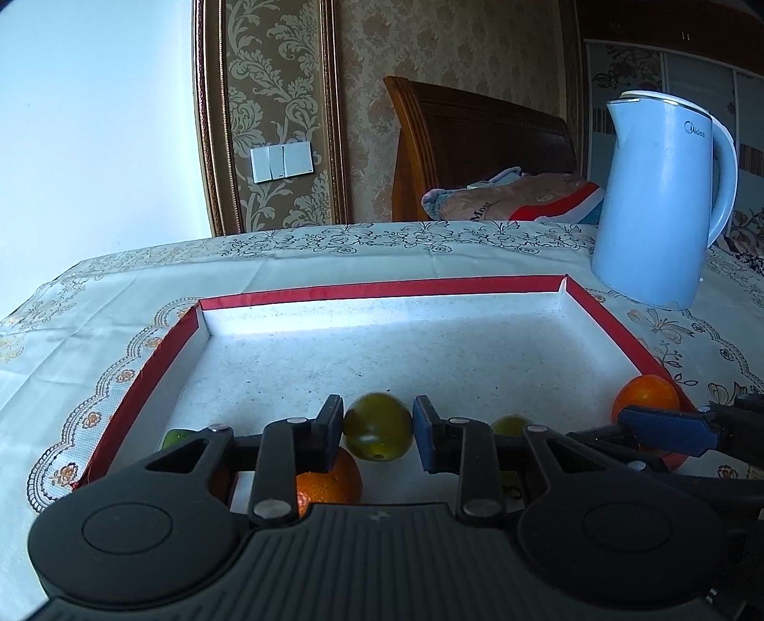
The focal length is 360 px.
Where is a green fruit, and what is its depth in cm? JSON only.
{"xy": [377, 432], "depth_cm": 13.8}
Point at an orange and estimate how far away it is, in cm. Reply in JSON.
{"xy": [340, 486], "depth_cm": 13.3}
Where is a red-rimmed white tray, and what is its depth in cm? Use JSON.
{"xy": [492, 347], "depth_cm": 25.3}
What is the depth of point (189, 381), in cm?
23.1
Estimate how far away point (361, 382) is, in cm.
23.1
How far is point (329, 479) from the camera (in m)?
0.13
